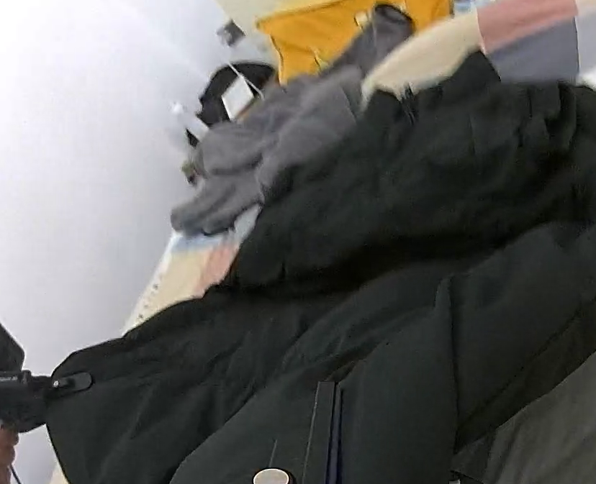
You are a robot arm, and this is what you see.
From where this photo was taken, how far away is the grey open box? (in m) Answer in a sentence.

I don't see any grey open box in this image.

